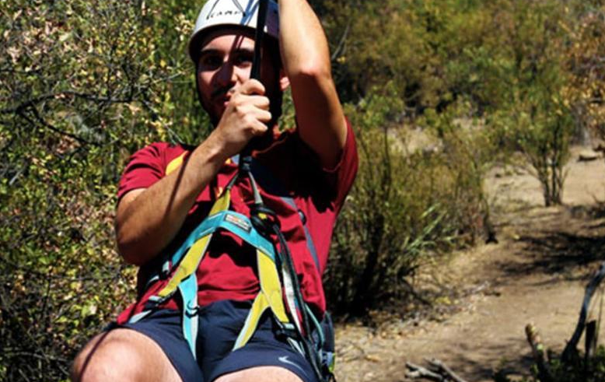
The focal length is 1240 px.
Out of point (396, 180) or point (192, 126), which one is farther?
point (396, 180)

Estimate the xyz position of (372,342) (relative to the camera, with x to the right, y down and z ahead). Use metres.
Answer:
(0.66, 1.44, 11.81)

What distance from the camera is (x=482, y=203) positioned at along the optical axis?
48.5 feet

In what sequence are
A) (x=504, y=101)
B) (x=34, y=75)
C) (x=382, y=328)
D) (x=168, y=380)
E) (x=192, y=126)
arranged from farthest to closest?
(x=504, y=101) → (x=382, y=328) → (x=192, y=126) → (x=34, y=75) → (x=168, y=380)

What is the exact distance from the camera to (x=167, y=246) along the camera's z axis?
327 cm

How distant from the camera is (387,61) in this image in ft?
80.1

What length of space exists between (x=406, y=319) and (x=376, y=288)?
0.46 m

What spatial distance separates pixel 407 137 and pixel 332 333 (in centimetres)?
1273

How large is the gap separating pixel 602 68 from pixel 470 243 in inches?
104

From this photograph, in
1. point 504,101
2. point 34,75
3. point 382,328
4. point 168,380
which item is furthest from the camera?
point 504,101

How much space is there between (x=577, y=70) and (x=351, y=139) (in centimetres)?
1116

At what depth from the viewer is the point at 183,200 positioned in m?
3.12

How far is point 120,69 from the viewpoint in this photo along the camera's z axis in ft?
17.1

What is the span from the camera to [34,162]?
16.8ft

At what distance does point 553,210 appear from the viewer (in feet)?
54.5

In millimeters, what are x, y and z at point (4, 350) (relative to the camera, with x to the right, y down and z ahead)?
(-1230, 657, 5076)

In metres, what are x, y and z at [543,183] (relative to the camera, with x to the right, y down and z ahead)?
(3.24, -0.10, 16.74)

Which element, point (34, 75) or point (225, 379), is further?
point (34, 75)

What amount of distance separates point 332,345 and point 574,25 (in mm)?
17402

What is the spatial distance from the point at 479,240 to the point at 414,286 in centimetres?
197

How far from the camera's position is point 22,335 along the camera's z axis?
203 inches

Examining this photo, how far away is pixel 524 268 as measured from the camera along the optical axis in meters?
13.6

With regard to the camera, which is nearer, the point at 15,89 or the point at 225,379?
the point at 225,379
